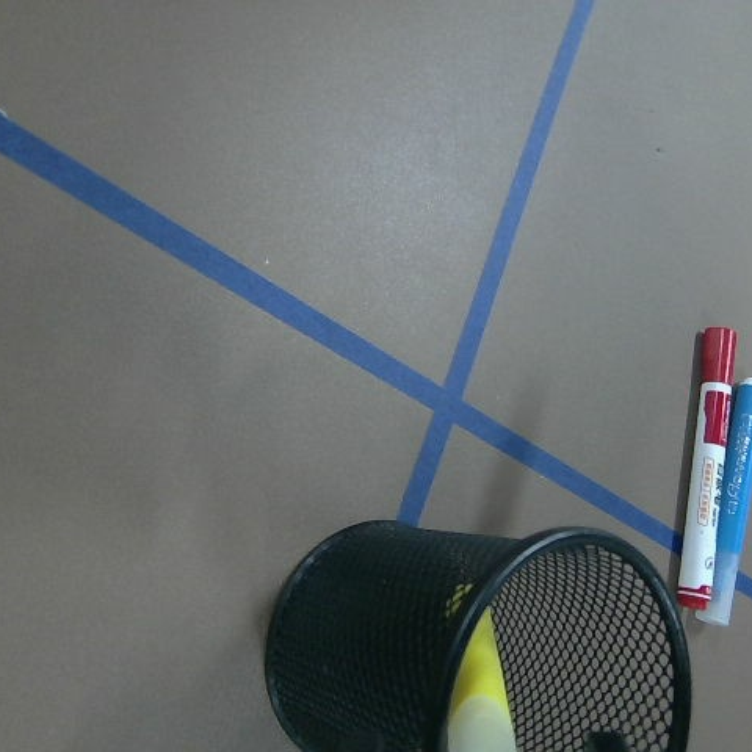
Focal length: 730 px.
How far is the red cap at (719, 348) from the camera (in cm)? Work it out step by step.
Real span ≈ 2.8 cm
Opposite edges: (719, 328), (719, 381)
Span in the image = 381 - 328 = 53 px
Depth = focal length * real span / span in the image = 730 * 2.8 / 53 = 38.6 cm
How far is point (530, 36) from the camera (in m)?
0.33
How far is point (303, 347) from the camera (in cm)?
25.1
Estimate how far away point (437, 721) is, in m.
0.17
